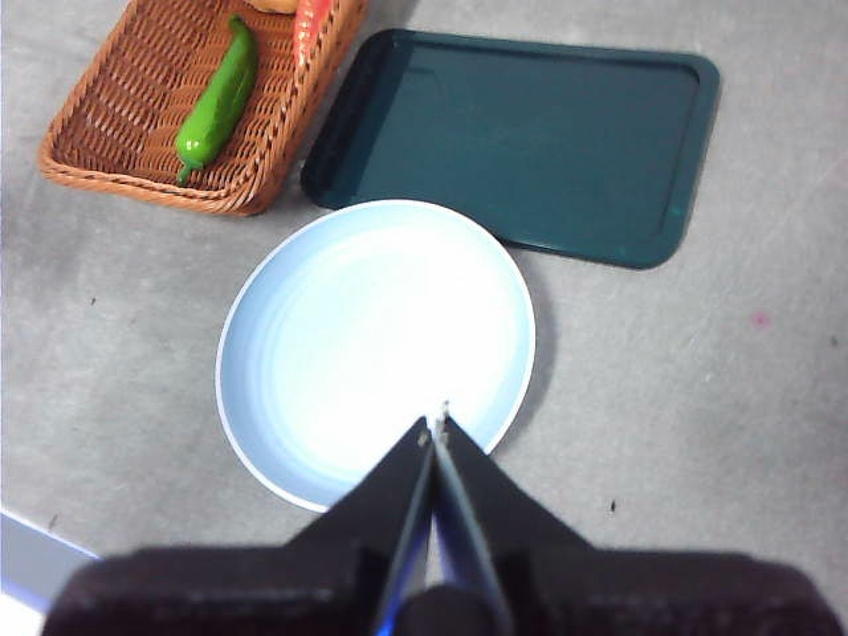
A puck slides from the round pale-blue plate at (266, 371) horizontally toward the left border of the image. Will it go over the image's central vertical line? no
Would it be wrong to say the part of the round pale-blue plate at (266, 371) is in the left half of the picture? no
